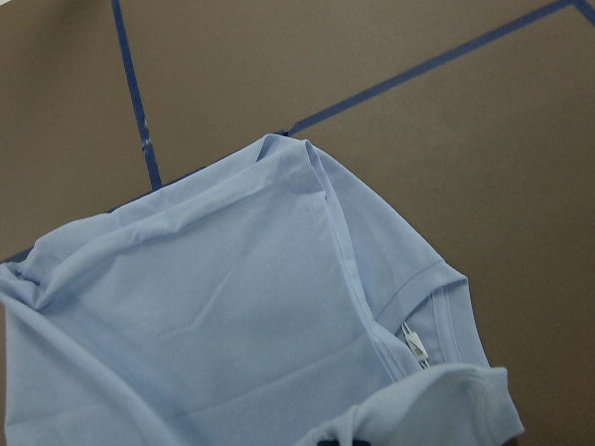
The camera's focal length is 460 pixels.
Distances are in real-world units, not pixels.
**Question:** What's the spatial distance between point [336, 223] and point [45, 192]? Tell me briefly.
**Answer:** ~0.299 m

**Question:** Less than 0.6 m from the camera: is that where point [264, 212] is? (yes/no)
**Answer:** yes

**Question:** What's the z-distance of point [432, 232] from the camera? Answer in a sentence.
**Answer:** I'd estimate 0.333 m.

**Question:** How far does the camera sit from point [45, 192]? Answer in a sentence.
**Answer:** I'd say 0.457 m.

